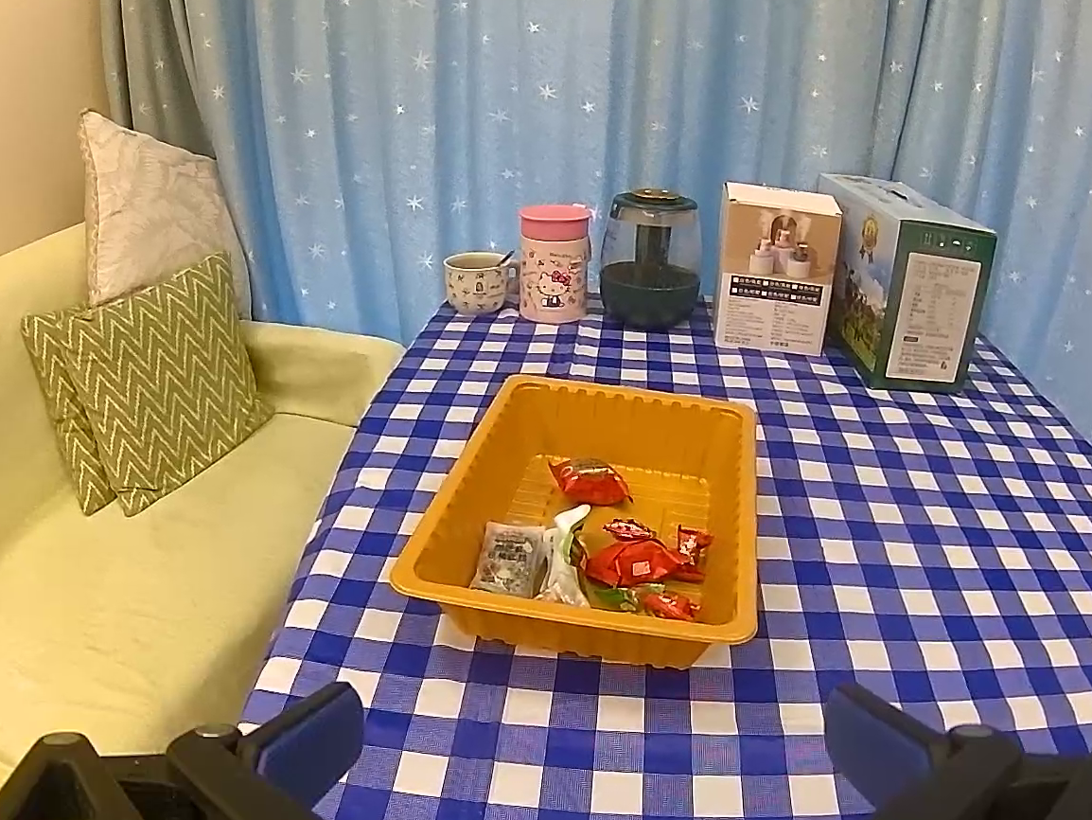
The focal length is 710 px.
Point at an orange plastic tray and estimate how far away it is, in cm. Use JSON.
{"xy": [511, 411], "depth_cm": 57.6}
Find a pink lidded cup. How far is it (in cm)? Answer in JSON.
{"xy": [554, 264], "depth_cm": 83.1}
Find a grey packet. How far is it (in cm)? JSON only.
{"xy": [508, 558], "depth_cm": 48.4}
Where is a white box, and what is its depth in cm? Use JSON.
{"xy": [776, 269], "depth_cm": 76.8}
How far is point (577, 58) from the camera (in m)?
0.925
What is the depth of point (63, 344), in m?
0.926
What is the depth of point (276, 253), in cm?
131.3
